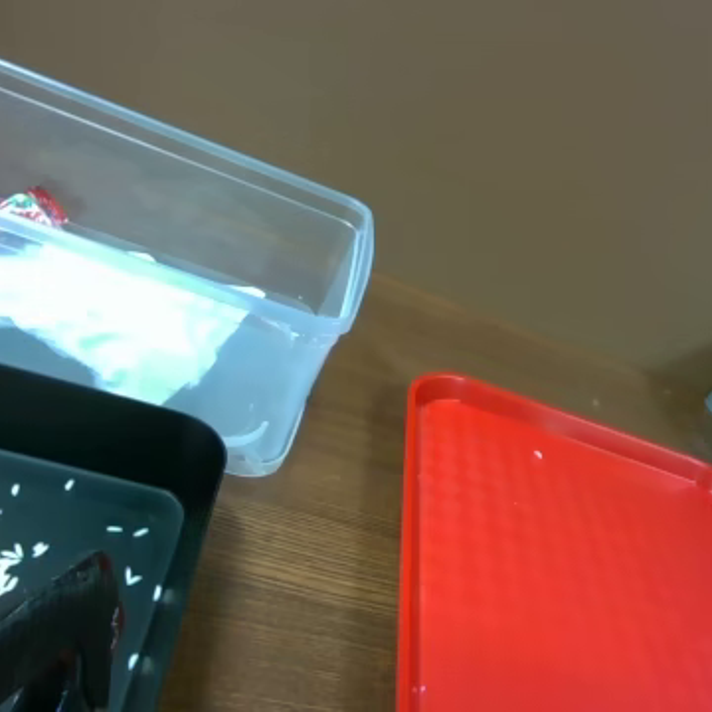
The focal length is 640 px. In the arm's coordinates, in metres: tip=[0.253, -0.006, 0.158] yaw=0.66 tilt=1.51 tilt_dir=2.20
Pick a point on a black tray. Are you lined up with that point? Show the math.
Black tray: at (24, 428)
Spot straight below the gripper: below the image
Error right in the image ≈ -0.131 m
Error up in the image ≈ 0.164 m
Image right, in the arm's axes = (cos(yaw), sin(yaw)) = (cos(0.66), sin(0.66)) = (0.790, 0.613)
Image up, in the arm's axes = (-sin(yaw), cos(yaw)) = (-0.613, 0.790)
Move = error right × image right + error up × image up = -0.131 × (0.790, 0.613) + 0.164 × (-0.613, 0.790) = (-0.204, 0.049) m
New position = tip + move = (0.253, -0.006) + (-0.204, 0.049) = (0.049, 0.043) m
Distance to move = √((-0.204)² + 0.049²) = 0.210 m
Lined up (within 0.02 m)? 0.210 ≥ 0.02, so no
